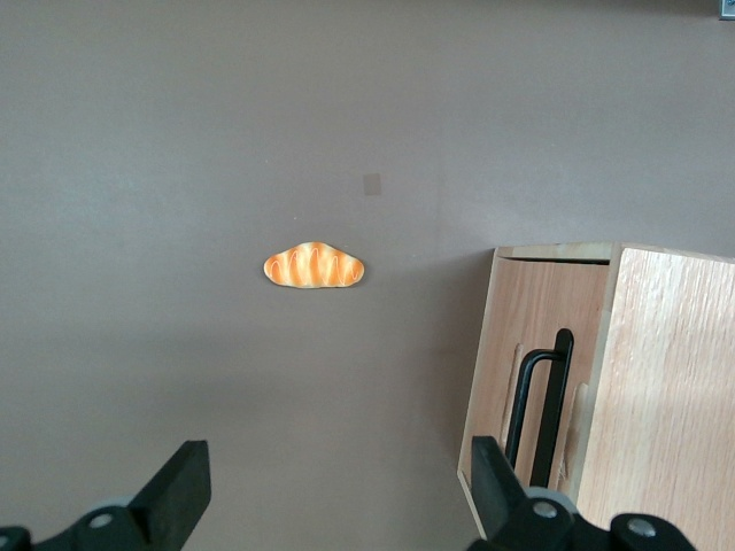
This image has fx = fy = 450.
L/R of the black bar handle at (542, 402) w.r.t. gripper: right
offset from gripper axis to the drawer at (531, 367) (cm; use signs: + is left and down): [-14.9, 5.5]
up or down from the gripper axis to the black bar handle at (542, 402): down
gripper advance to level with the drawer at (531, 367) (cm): 20.5
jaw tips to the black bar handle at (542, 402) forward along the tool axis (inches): 9.3
